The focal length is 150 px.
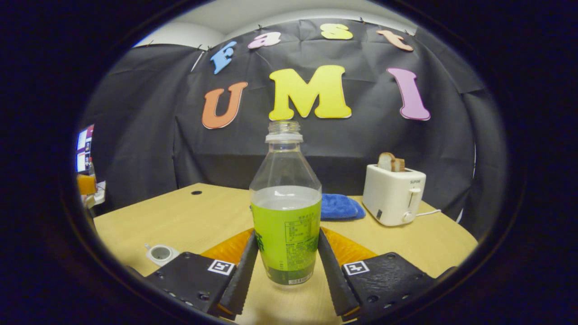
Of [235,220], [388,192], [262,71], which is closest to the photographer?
[388,192]

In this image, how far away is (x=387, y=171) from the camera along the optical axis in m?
0.330

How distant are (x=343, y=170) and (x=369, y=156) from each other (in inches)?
4.72

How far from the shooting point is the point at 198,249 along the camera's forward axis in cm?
21.7

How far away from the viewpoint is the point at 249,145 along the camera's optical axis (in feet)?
2.154

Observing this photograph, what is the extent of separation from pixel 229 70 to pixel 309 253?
1.092m

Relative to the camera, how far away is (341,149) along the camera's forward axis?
21.03 inches

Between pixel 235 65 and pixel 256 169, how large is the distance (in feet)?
2.618

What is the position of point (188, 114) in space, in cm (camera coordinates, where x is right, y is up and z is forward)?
(-74.4, 42.5, 79.6)

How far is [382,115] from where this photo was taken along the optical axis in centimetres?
46.1

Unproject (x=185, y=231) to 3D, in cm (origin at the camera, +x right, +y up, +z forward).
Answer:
(-28.6, -20.3, 27.5)

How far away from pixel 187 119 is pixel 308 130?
873 millimetres

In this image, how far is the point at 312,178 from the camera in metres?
0.108

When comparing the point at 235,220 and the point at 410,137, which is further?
the point at 410,137

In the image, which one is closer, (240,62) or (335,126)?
(335,126)

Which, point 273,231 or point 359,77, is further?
point 359,77

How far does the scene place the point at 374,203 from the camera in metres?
0.373

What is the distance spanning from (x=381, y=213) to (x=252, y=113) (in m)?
0.701

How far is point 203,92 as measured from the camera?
2.494 ft

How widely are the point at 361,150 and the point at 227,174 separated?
25.61 inches

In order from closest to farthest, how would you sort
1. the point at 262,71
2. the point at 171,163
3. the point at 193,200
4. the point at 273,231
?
1. the point at 273,231
2. the point at 193,200
3. the point at 262,71
4. the point at 171,163

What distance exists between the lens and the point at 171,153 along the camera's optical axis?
0.810 m

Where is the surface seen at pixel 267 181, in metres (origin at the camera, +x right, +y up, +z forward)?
(-0.016, -0.012, 0.100)
